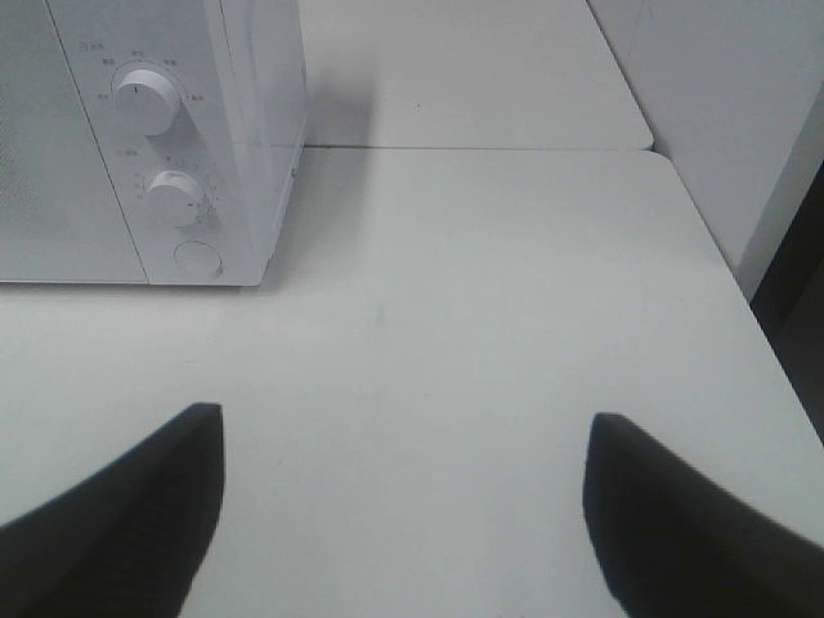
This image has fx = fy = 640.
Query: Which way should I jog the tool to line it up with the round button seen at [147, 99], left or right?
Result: left
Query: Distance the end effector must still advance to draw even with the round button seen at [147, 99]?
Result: 0.316 meters
